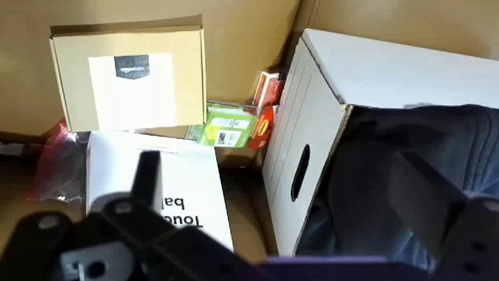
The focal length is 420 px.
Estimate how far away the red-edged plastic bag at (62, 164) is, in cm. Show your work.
Physical size ≈ 8.9 cm
Endpoints: (39, 157), (85, 172)
Size in pixels = √((85 − 39)² + (172 − 157)²) = 48 px
Depth = focal length × physical size ÷ size in pixels = 420 × 8.9 ÷ 48 = 77.9 cm
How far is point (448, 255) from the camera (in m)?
0.09
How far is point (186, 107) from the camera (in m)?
0.70
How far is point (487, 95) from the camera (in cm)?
60.5
